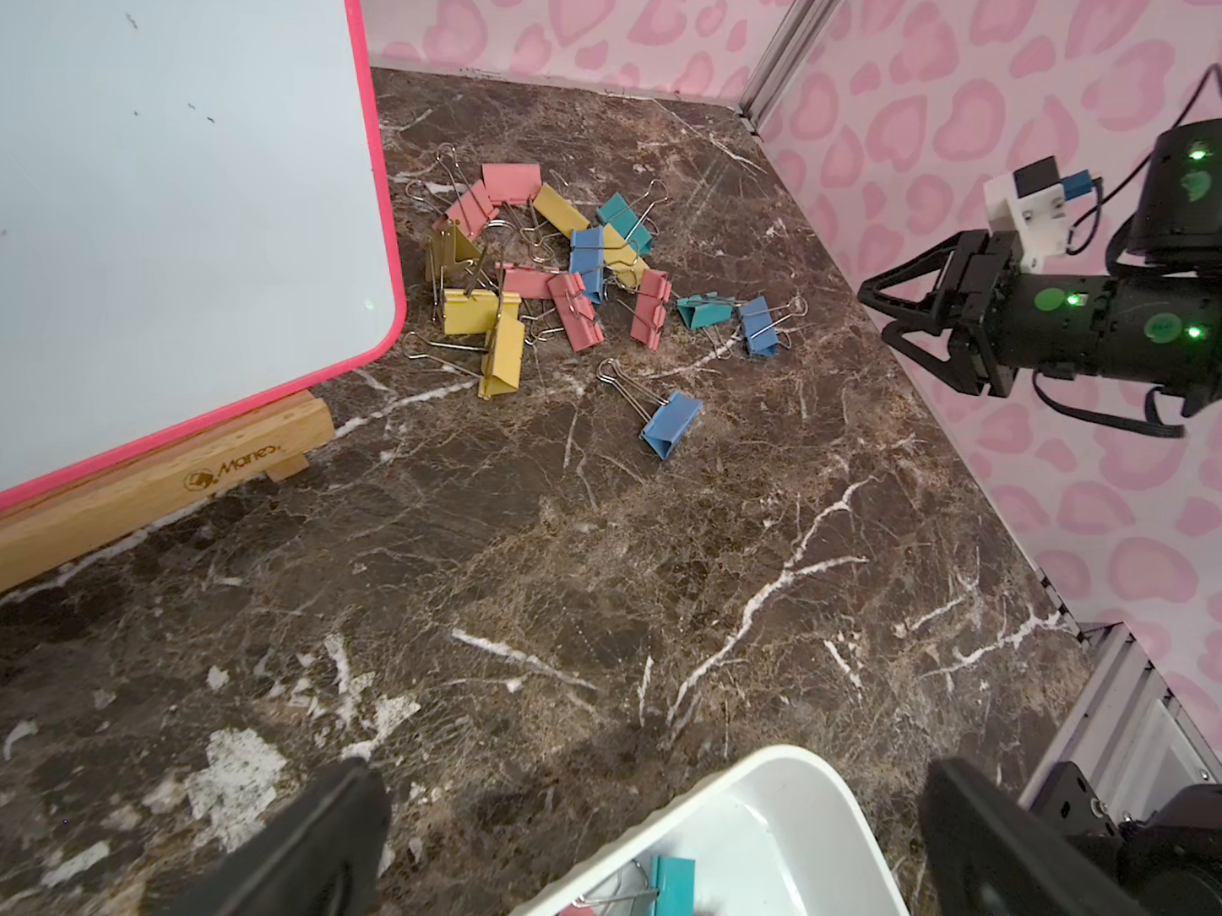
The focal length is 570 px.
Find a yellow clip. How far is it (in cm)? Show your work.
Location: (506, 342)
Endpoints: (497, 394), (511, 308)
Size in pixels = √((511 - 497)² + (394 - 308)²) = 87 px
True size ≈ 5.9 cm
Depth = focal length · true size / size in pixels = 570 · 5.9 / 87 = 38.7 cm
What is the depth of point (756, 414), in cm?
48.2
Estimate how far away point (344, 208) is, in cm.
24.1
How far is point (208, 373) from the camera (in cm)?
23.3
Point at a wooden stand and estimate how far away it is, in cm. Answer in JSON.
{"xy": [5, 549], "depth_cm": 19.4}
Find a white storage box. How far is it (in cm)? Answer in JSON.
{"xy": [770, 827], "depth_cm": 32.5}
